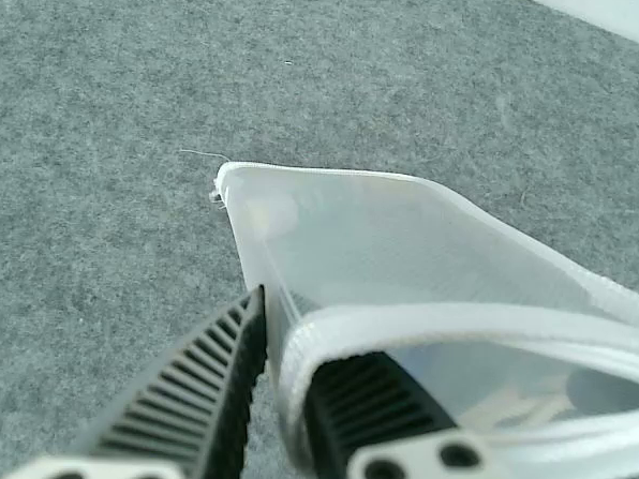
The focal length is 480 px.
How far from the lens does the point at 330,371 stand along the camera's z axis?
4.18 inches

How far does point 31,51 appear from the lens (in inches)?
13.26

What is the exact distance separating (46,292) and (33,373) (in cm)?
4.5

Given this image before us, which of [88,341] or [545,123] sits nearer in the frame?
[88,341]

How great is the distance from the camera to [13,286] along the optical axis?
269 millimetres

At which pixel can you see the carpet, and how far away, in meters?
[97,149], 0.316 meters

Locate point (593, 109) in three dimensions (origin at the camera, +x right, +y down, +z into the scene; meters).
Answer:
(0.233, -0.110, 0.416)

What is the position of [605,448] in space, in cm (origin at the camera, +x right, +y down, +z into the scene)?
(7.0, 5.1, 11.7)

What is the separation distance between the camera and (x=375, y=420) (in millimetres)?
90

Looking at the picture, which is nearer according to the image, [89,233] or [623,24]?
[89,233]

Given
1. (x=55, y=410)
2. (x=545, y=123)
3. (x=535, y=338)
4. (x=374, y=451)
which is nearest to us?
(x=374, y=451)

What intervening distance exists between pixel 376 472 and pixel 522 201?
13.01 inches

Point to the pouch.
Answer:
(406, 247)

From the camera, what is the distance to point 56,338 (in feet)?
0.866

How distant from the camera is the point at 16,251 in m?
0.278

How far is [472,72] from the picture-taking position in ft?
1.337

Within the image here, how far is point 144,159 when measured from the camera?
12.54 inches

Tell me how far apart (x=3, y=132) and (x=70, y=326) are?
0.448 feet

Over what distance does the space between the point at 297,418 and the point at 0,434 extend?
213 mm
